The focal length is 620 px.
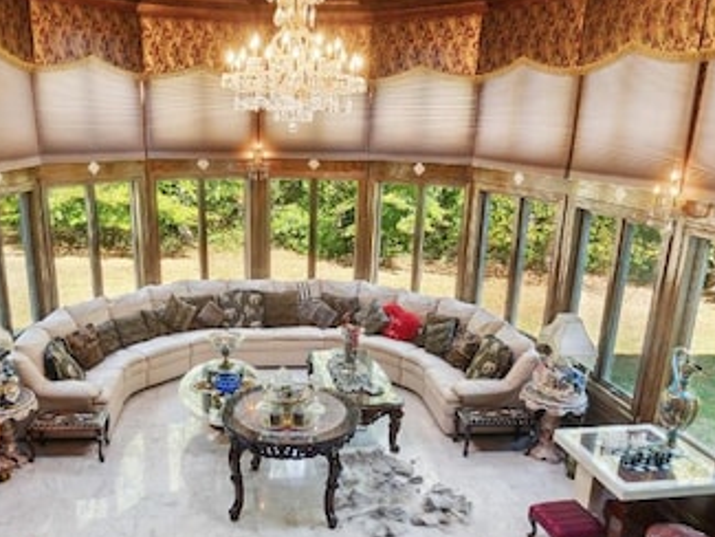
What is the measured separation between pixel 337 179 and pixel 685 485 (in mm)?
5737

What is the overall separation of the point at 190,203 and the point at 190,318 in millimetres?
1852

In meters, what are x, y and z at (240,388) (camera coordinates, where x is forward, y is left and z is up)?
(6.20, 1.22, -1.24)

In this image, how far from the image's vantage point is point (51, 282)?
7.42 meters

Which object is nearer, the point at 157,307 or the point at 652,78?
the point at 652,78

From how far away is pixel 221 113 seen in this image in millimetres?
8382

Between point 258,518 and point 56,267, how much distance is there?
4530 mm

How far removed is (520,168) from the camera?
7526mm

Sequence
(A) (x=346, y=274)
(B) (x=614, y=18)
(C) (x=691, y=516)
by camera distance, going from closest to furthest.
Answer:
(C) (x=691, y=516) → (B) (x=614, y=18) → (A) (x=346, y=274)

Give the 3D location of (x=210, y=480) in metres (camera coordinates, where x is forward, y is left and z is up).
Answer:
(5.66, 1.42, -2.02)

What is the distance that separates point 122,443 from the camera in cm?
620

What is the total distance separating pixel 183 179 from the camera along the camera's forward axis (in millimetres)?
8533

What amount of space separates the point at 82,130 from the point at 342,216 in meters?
3.81

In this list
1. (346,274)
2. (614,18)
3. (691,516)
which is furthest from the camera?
(346,274)

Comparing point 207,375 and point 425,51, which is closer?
point 207,375

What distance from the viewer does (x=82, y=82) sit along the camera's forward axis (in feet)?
24.4

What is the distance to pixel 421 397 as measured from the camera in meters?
7.62

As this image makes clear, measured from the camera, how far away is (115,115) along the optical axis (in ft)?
25.6

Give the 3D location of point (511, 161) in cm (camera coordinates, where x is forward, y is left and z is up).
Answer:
(768, -179, 126)

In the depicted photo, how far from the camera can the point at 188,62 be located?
8.20 metres

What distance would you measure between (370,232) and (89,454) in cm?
485

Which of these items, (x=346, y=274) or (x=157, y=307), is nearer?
(x=157, y=307)

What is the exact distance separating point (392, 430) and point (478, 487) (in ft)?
3.23
